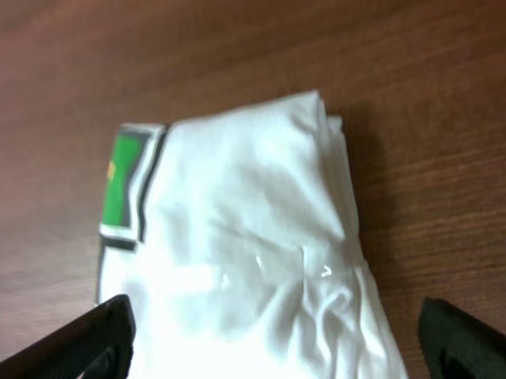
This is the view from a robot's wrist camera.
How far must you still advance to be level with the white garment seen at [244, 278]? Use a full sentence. Depth-wise, along the approach, the white garment seen at [244, 278] lies in front of the fingers by 5.7 centimetres.
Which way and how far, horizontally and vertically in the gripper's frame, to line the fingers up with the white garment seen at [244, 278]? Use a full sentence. Aligning the claw with the white garment seen at [244, 278] in the gripper's frame takes 1.9 centimetres to the left and 3.4 centimetres down.
